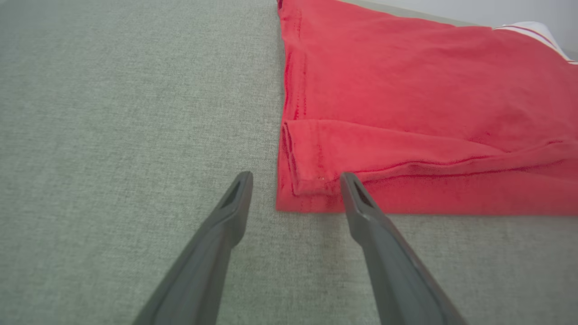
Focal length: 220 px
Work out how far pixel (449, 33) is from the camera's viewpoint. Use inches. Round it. 9
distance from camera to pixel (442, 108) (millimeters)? 164
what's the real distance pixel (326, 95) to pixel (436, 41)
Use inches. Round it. 6
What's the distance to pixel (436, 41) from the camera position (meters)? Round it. 0.21
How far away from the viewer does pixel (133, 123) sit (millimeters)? 134
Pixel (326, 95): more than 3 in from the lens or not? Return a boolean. True
